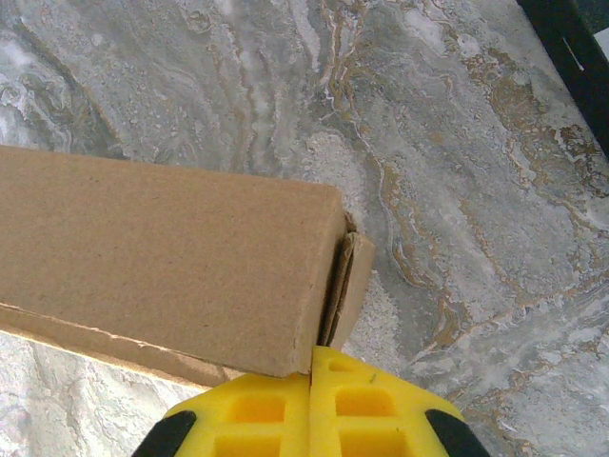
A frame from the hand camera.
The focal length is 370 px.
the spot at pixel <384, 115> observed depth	254 millimetres.
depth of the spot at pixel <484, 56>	242 millimetres.
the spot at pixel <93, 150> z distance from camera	303 millimetres.
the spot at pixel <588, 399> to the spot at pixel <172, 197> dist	257 millimetres.
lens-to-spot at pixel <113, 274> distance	86 millimetres.
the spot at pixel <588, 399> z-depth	216 millimetres.
